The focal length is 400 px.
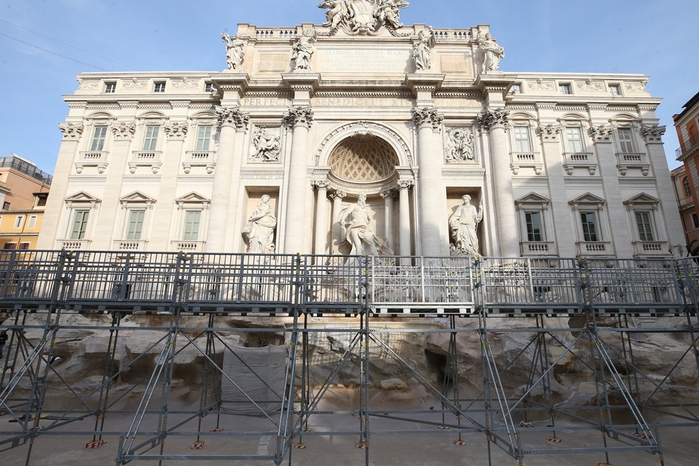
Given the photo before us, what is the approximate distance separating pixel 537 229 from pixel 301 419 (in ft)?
61.8

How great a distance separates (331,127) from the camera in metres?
24.7

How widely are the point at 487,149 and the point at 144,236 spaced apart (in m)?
21.0

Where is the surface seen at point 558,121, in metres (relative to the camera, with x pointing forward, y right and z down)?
(25.40, 13.61, -7.22)

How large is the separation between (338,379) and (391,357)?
2.37 meters

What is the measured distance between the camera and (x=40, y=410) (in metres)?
10.5

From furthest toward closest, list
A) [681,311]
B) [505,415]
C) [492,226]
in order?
[492,226] > [681,311] > [505,415]

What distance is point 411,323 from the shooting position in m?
18.2

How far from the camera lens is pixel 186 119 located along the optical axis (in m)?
26.1

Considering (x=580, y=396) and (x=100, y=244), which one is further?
(x=100, y=244)

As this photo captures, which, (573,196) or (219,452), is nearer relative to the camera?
(219,452)

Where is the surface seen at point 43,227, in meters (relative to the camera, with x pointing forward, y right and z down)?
(23.91, -17.59, -0.31)

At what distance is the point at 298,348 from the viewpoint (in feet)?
55.1

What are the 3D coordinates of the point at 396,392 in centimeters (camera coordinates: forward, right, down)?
(1623, 190, 642)

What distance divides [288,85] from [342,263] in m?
11.7

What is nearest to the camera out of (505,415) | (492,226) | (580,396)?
(505,415)

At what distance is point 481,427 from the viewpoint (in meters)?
10.2

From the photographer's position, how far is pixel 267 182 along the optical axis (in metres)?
24.0

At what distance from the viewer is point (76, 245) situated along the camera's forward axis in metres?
23.8

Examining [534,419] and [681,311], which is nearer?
[681,311]

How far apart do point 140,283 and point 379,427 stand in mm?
8877

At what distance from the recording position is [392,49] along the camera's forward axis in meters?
26.2

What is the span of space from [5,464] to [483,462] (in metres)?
12.3
